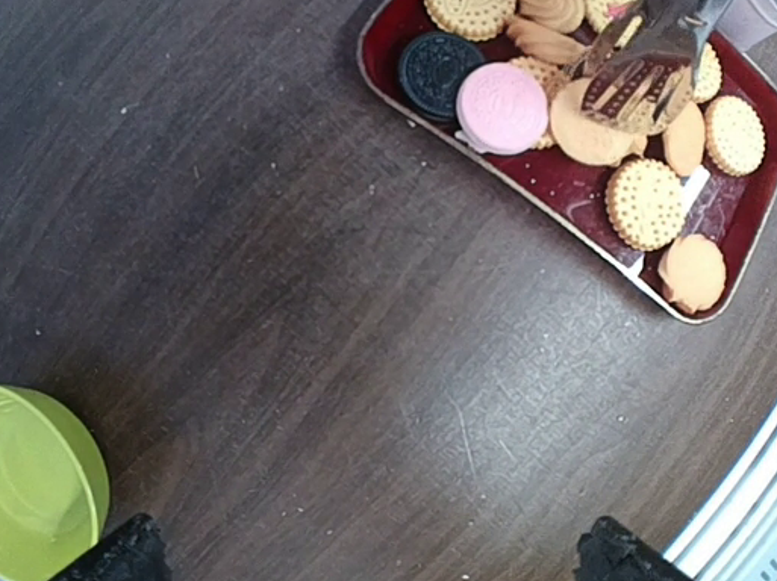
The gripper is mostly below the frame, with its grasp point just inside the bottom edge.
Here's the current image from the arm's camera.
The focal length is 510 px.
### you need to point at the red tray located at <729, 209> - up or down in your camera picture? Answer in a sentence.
Shift up.

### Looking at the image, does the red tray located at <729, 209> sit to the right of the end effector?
yep

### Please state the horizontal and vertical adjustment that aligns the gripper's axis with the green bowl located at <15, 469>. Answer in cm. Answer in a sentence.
It's 20.2 cm to the left and 10.2 cm down.

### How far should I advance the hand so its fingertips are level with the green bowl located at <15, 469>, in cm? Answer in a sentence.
That'd be 10.3 cm.

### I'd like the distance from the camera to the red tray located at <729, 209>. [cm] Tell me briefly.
Depth: 24.6 cm.

